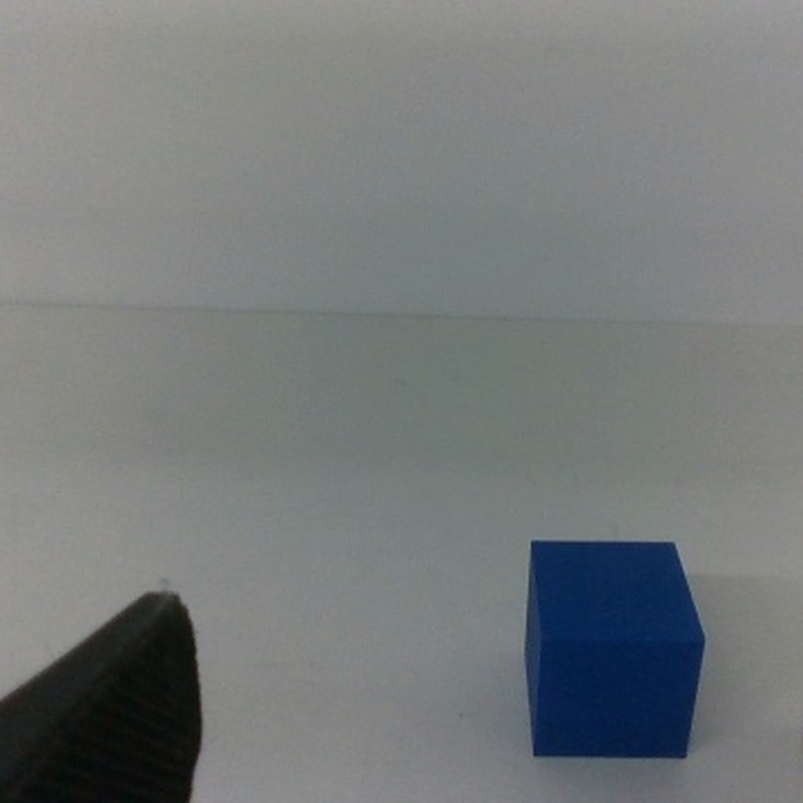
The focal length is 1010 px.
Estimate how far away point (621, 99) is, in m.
0.578
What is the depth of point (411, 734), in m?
0.337
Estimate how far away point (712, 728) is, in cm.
34.1
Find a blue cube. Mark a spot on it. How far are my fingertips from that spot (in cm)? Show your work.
Where the fingertips would meet: pixel (500, 678), depth ≈ 11.9 cm
Blue cube: pixel (612, 645), depth ≈ 30.3 cm
Ahead = object depth - fingertip depth = 30.3 - 11.9 = 18.4 cm
Right of the fingertips ≈ 4.5 cm
Down from the fingertips ≈ 4.0 cm
Total distance = √(ahead² + right² + down²) = √(18.4² + 4.5² + 4.0²) = 19.4 cm
